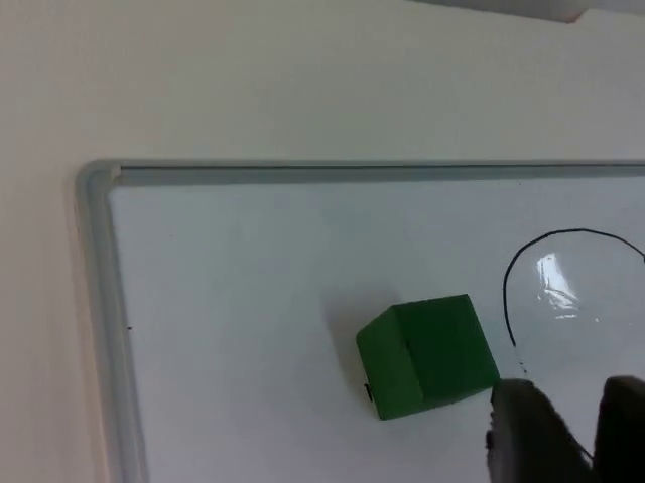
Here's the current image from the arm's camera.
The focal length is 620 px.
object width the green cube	7 cm.
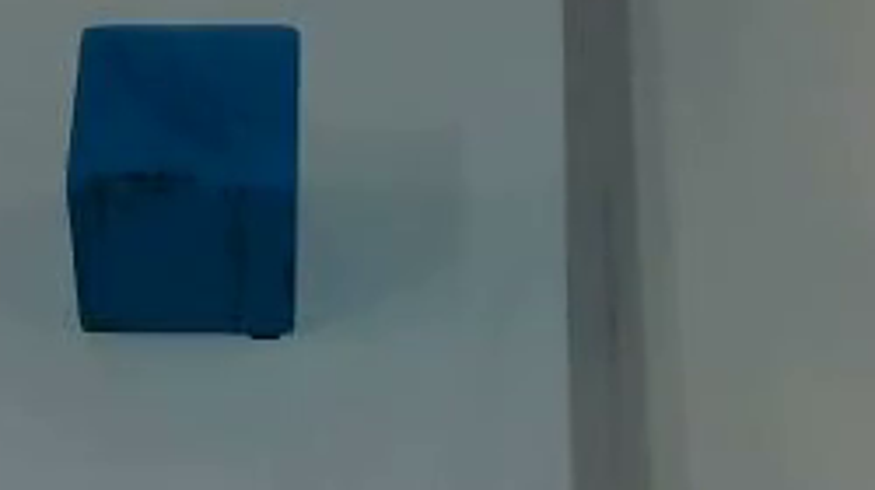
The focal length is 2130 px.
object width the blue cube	5 cm.
